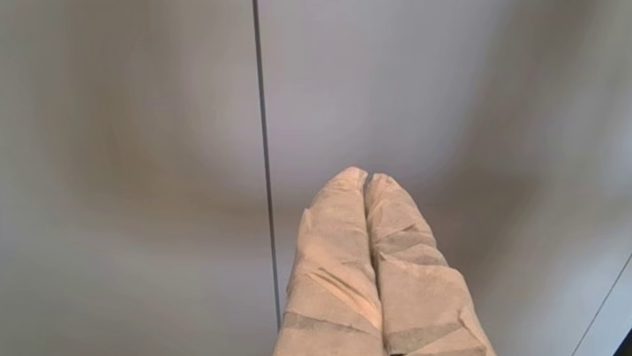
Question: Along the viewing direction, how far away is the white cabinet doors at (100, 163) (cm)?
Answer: 59.5 cm.

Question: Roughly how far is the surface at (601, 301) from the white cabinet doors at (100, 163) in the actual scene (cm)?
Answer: 67.2 cm.

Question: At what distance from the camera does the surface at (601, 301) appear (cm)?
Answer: 79.3 cm.

